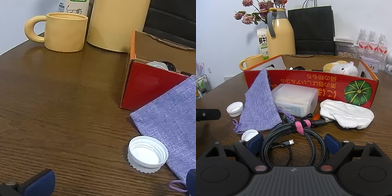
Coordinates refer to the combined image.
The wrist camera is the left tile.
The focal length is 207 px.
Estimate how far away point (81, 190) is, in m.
0.166
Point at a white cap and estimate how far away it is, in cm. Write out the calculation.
Pixel: (147, 153)
Edges: (127, 149), (167, 160)
Apparent size = √((167 - 127)² + (160 - 149)²) = 41 px
Actual size ≈ 4.1 cm
Depth = focal length · actual size / apparent size = 207 · 4.1 / 41 = 20.7 cm
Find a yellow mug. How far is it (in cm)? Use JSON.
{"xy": [64, 30], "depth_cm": 39.1}
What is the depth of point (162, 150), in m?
0.208
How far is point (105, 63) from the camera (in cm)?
41.2
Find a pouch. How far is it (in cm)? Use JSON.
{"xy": [191, 134], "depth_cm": 22.2}
